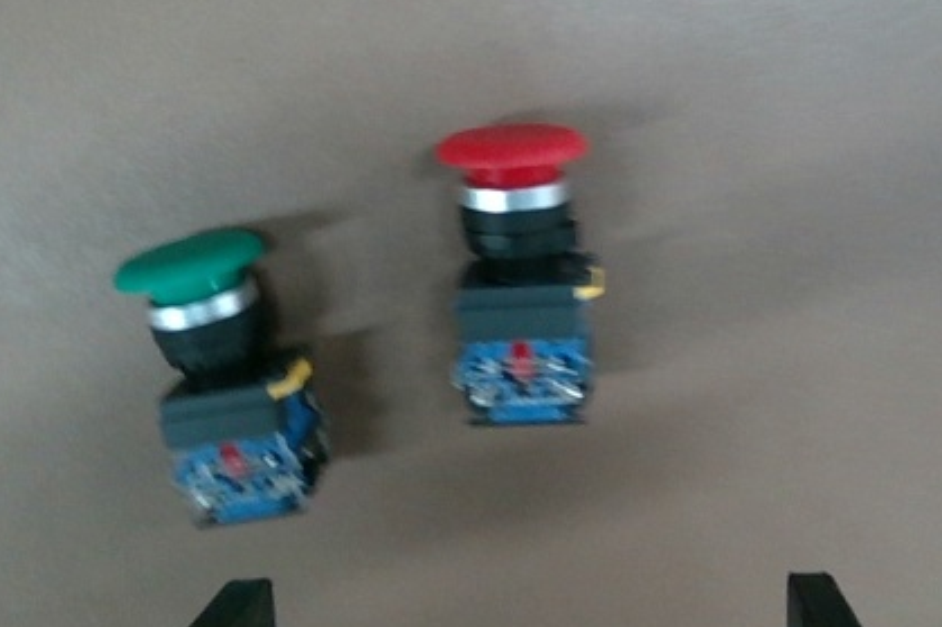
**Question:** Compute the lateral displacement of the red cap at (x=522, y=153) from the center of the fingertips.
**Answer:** Something like 0.5 cm to the left.

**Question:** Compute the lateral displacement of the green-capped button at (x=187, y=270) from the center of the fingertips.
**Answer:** Something like 9.3 cm to the left.

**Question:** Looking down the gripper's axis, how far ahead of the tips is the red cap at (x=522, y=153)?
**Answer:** 6.2 cm ahead.

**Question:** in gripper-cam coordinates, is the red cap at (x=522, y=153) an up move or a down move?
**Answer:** Camera frame says up.

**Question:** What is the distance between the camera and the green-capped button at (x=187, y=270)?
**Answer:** I'd say 22.4 cm.

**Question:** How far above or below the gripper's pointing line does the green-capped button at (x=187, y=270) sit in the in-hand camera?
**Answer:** 5.4 cm up in the tool frame.

